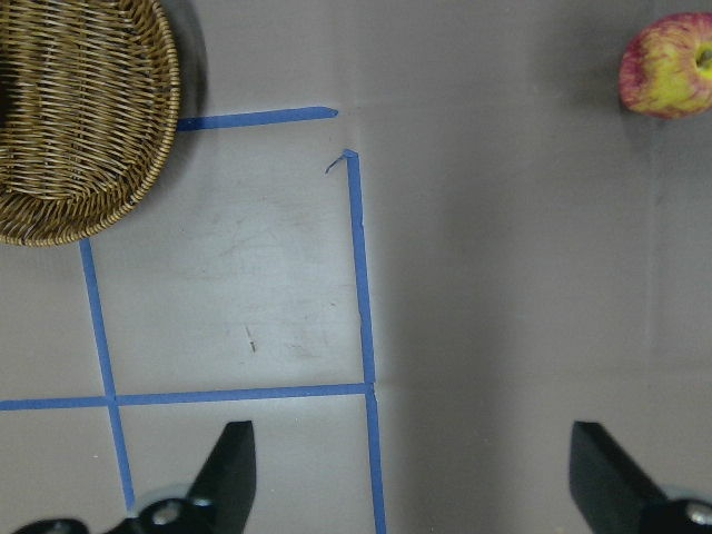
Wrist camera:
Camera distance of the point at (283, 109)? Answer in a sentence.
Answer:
Measured from the camera, the point at (283, 109) is 41.8 cm away.
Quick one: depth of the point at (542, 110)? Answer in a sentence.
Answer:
The depth of the point at (542, 110) is 40.8 cm.
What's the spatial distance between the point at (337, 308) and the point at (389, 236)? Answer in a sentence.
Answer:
As the crow flies, the point at (337, 308) to the point at (389, 236) is 7.8 cm.
